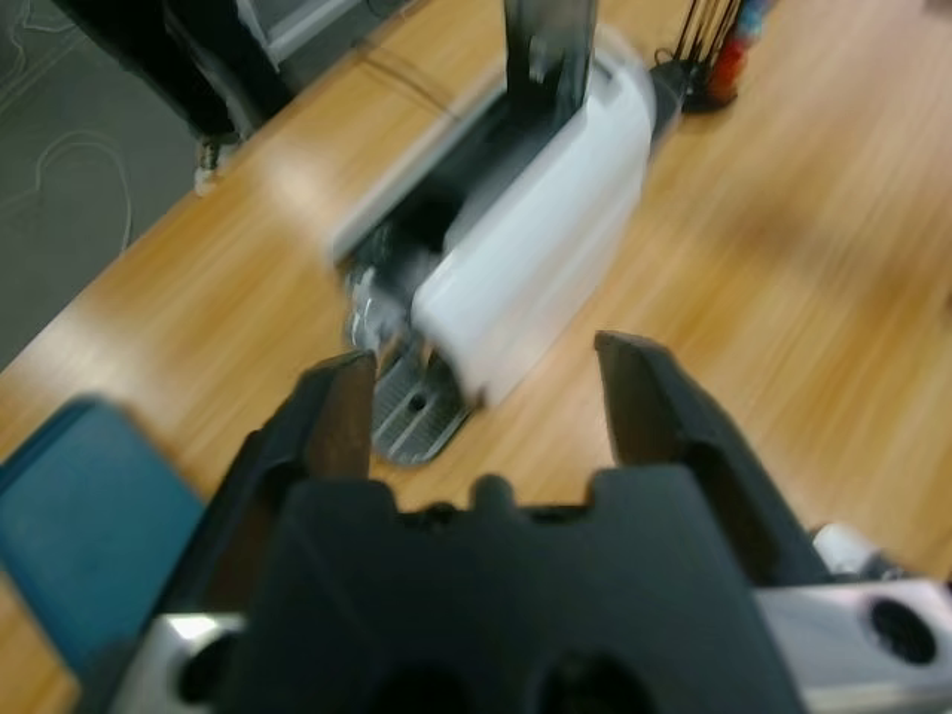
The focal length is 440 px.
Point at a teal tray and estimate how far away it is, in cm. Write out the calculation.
Pixel: (82, 513)
Edge pixels: (19, 592), (166, 460)
Size in pixels = √((166 - 19)² + (592 - 460)²) = 198 px
True size ≈ 16.6 cm
Depth = focal length · true size / size in pixels = 440 · 16.6 / 198 = 36.9 cm
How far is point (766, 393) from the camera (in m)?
0.40
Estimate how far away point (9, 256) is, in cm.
138.1
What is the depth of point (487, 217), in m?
0.21
